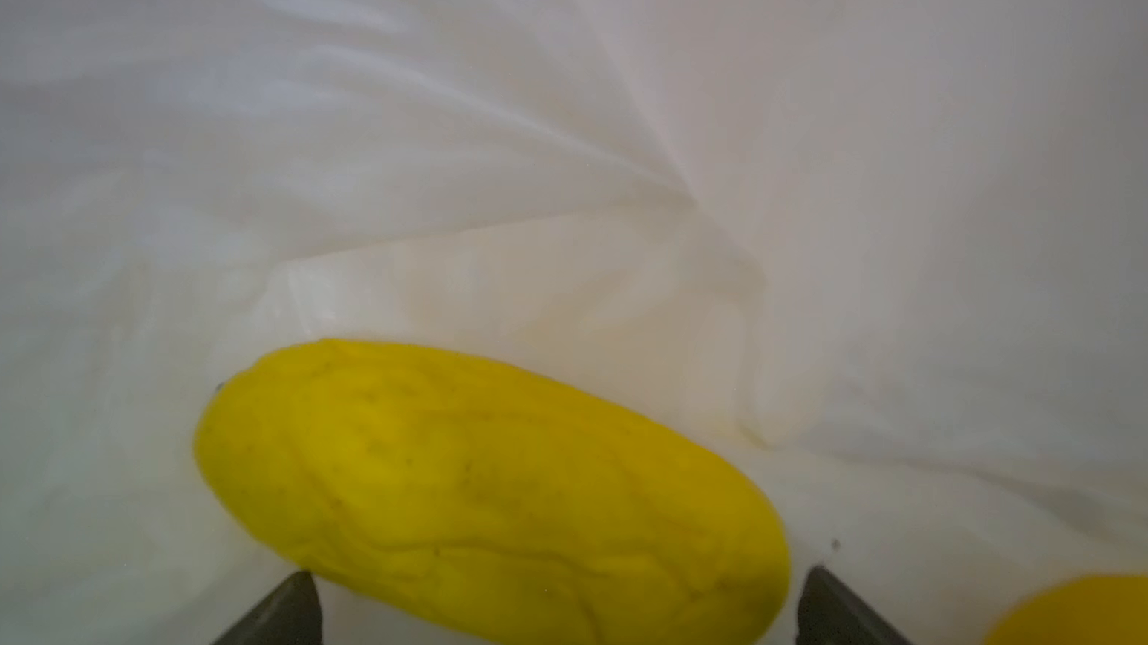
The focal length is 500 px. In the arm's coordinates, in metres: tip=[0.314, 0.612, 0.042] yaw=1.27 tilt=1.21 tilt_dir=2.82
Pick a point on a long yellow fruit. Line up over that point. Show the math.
Long yellow fruit: at (451, 483)
Spot straight below the gripper: (549, 615)
Offset right in the image ≈ -0.022 m
Offset up in the image ≈ 0.021 m
Image right, in the arm's axes = (cos(yaw), sin(yaw)) = (cos(1.27), sin(1.27)) = (0.296, 0.955)
Image up, in the arm's axes = (-sin(yaw), cos(yaw)) = (-0.955, 0.296)
Move = offset right × image right + offset up × image up = -0.022 × (0.296, 0.955) + 0.021 × (-0.955, 0.296) = (-0.027, -0.015) m
Goal = tip + move = (0.314, 0.612) + (-0.027, -0.015) = (0.287, 0.597) m
Length of the move = √((-0.027)² + (-0.015)²) = 0.031 m
Lined up already (within 0.02 m)? 0.031 ≥ 0.02, so no
